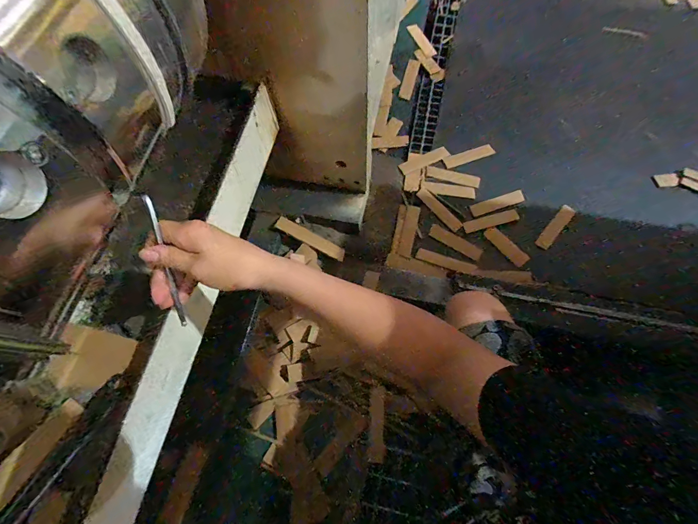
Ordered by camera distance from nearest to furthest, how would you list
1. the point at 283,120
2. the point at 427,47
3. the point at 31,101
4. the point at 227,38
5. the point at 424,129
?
1. the point at 31,101
2. the point at 227,38
3. the point at 283,120
4. the point at 424,129
5. the point at 427,47

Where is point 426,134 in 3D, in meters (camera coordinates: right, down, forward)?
(0.247, -0.406, 1.086)

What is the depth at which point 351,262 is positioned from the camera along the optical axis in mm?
896

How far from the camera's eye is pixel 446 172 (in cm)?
102.4

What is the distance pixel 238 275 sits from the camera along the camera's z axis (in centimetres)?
32.9

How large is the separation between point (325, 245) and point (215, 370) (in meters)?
0.400

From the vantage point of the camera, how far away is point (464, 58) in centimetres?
112.8

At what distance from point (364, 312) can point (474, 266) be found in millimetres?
640

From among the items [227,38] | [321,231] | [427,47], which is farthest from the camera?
[427,47]

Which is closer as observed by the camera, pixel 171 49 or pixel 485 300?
pixel 171 49

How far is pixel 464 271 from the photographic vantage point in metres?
0.897

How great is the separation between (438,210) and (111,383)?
2.749 feet

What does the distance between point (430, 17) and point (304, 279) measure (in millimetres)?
1440

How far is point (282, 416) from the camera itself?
81.4 centimetres

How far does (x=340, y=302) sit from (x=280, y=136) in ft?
1.779

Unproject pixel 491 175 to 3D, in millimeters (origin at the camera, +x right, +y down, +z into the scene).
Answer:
(454, -278, 1089)

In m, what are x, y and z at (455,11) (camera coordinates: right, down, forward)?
(0.395, -0.928, 1.264)

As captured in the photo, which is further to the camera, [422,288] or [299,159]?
[422,288]

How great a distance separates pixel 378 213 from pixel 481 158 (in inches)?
15.80

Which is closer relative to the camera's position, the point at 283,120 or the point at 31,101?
the point at 31,101

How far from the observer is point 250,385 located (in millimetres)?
815

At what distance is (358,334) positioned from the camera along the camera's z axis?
363mm

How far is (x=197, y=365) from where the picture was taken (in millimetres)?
788
